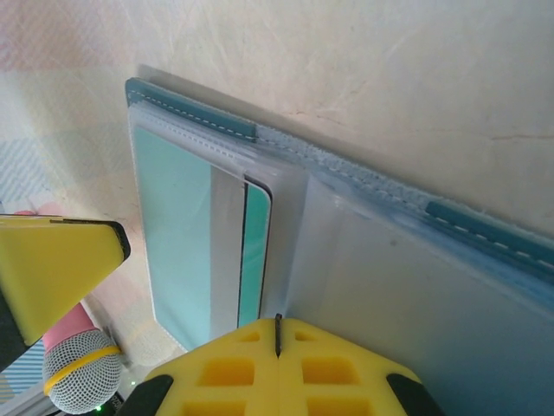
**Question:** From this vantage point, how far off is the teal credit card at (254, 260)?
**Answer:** about 0.091 metres

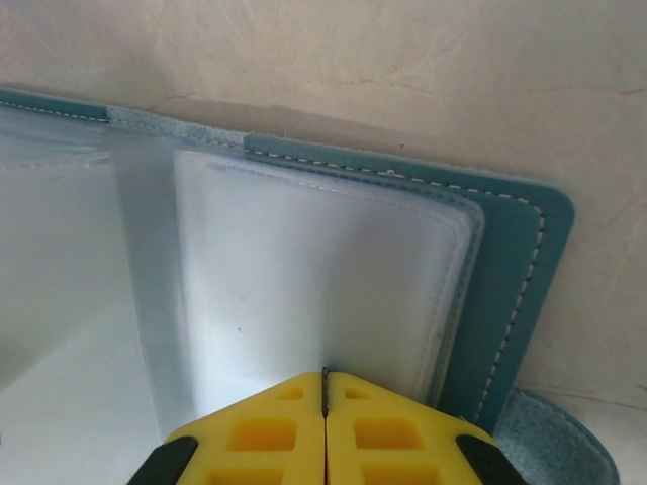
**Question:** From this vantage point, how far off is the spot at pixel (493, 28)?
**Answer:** about 0.058 metres

